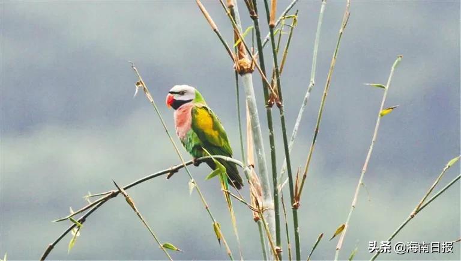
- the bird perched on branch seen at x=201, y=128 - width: 7.5 centimetres
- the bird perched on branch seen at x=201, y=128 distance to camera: 134.7 centimetres
